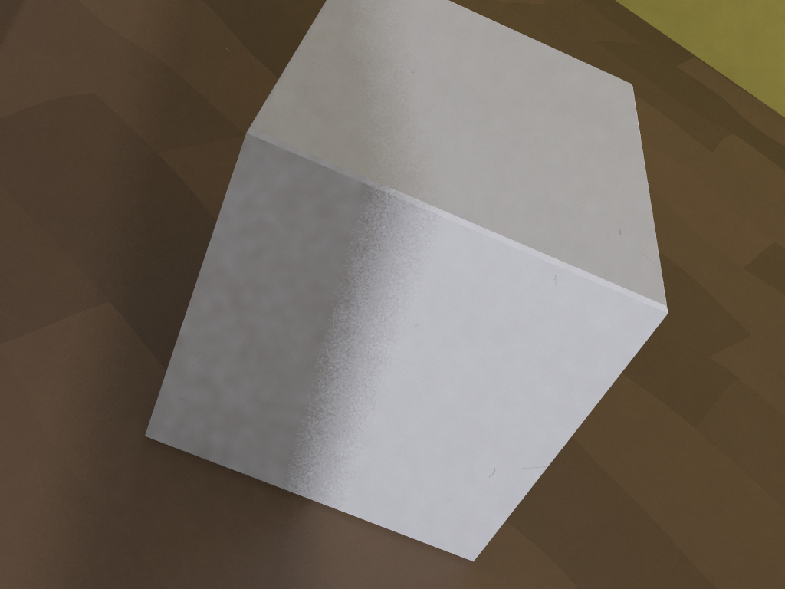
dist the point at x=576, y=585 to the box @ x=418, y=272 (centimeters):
10.4
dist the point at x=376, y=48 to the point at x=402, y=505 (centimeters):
10.5
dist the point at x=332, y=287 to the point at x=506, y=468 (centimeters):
5.9
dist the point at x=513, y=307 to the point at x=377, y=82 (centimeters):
5.7
